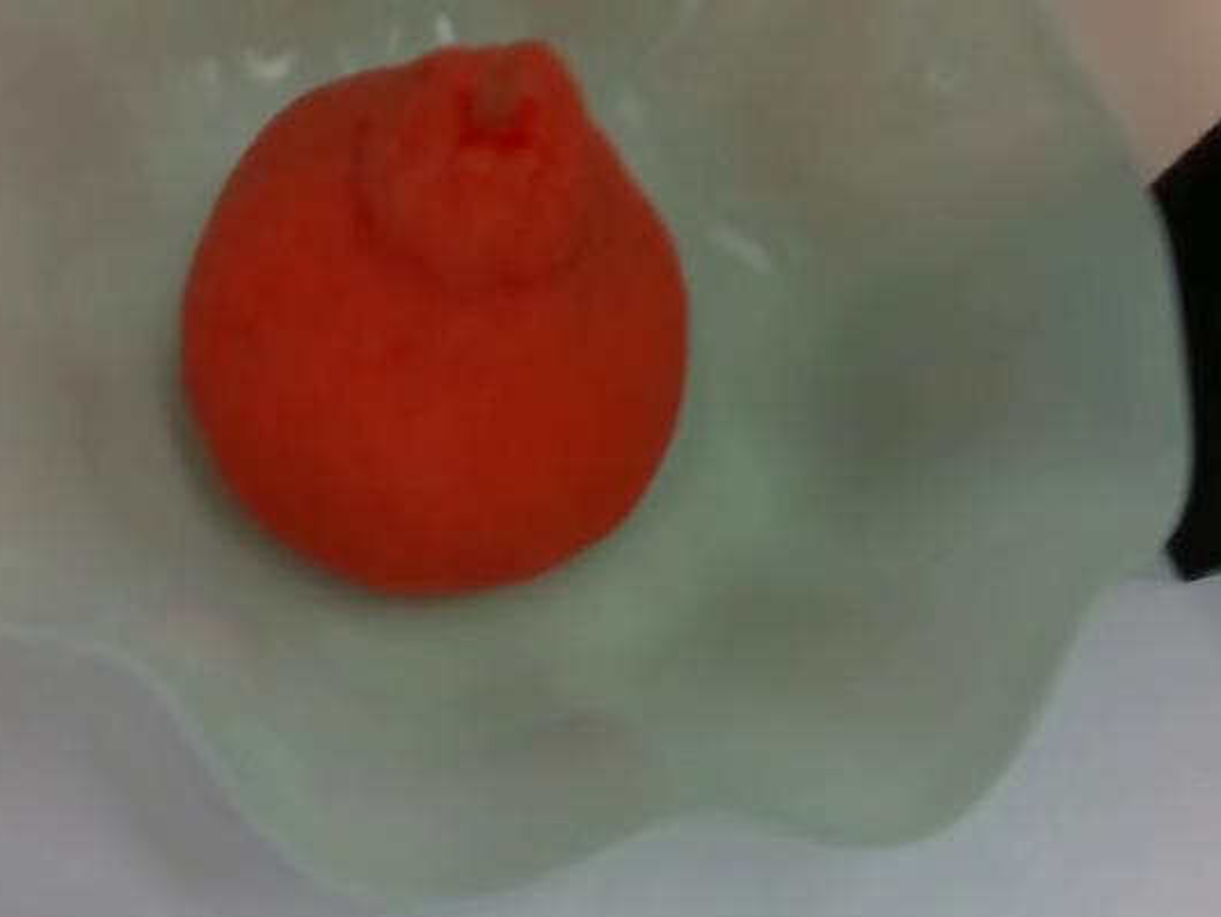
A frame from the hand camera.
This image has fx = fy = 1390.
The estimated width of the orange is 0.079m.
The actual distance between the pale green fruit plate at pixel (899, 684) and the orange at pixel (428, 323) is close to 0.089m.
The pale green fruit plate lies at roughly 0.210m from the camera.
